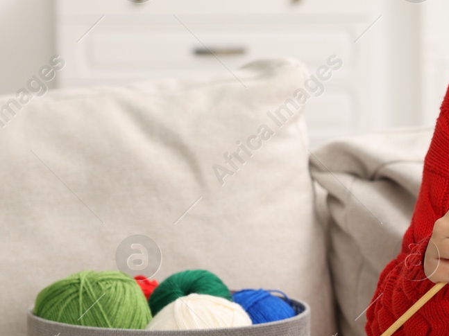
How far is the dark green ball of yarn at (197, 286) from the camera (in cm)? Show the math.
Edge pixels: (148, 303), (227, 286)
True size: about 8.1 cm
Apparent size = sqrt((227 - 148)^2 + (303 - 286)^2) = 81 px
Focal length: about 2560 px
Depth = focal length * true size / apparent size = 2560 * 8.1 / 81 = 256.0 cm
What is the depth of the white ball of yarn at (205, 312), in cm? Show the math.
Edge pixels: (146, 325), (252, 322)
True size: about 10.4 cm
Apparent size = sqrt((252 - 146)^2 + (325 - 322)^2) = 106 px
Depth = focal length * true size / apparent size = 2560 * 10.4 / 106 = 251.2 cm
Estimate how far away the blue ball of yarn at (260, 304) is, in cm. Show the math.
Edge pixels: (233, 301), (290, 299)
True size: about 5.7 cm
Apparent size = sqrt((290 - 233)^2 + (301 - 299)^2) = 57 px
Depth = focal length * true size / apparent size = 2560 * 5.7 / 57 = 256.0 cm
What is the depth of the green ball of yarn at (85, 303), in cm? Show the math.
Edge pixels: (35, 300), (148, 306)
True size: about 11.2 cm
Apparent size = sqrt((148 - 35)^2 + (306 - 300)^2) = 113 px
Depth = focal length * true size / apparent size = 2560 * 11.2 / 113 = 253.7 cm
